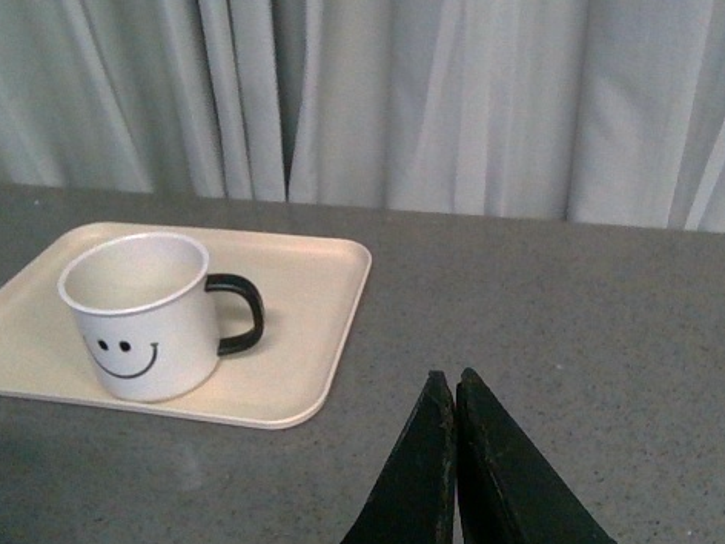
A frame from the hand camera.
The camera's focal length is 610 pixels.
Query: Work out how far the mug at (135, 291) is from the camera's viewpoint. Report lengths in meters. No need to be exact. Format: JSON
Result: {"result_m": 0.46}
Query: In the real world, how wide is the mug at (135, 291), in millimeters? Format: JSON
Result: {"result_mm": 105}
